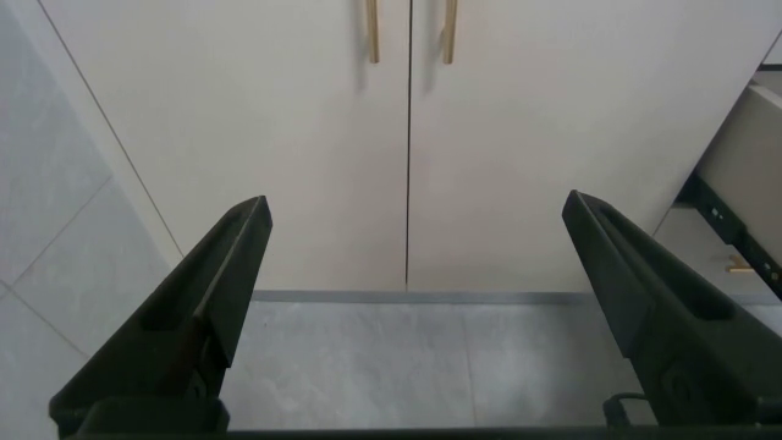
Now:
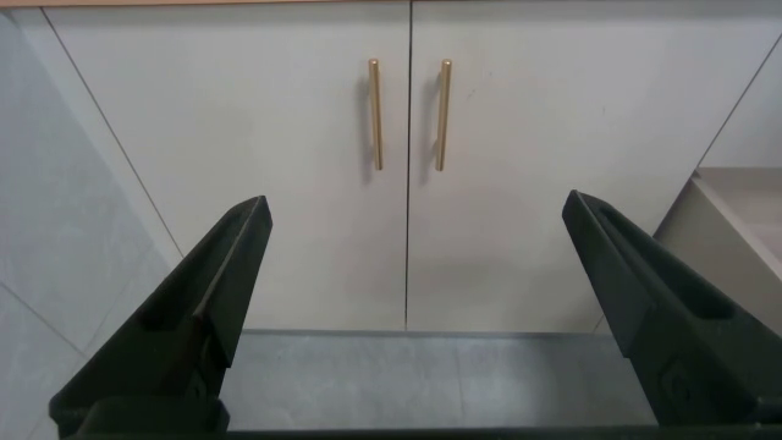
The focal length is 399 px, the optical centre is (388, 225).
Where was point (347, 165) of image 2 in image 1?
[337, 66]
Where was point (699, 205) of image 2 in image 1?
[759, 115]
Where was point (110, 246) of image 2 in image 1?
[55, 167]
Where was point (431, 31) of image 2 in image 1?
out of view
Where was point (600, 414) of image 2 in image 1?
[626, 385]
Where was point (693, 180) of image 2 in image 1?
[750, 88]
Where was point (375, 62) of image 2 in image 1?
out of view
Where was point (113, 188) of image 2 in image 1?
[59, 99]
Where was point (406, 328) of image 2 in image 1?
[407, 288]
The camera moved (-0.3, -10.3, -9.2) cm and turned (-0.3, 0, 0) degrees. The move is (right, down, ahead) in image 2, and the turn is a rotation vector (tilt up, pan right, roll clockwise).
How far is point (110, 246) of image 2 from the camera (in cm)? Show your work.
In image 1: (55, 167)
Lens distortion: small
Without the rotation = (55, 167) rotated by (0.3, 0, 0) degrees = (55, 165)
Parallax in y = 165 - 246 = -81 px
Pixels from centre = 165 - 225 = -60 px
Depth = (focal length * move down - pixels from centre * move ahead) / parallax = (399 * (-10.3) - (-60) * (-9.2)) / (-81) = (-4109.7 - 552) / (-81) = -4661.7 / (-81) = 57.6 cm
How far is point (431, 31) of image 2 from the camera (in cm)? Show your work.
In image 1: out of view, so can't triangulate
Estimated depth: about 41.3 cm
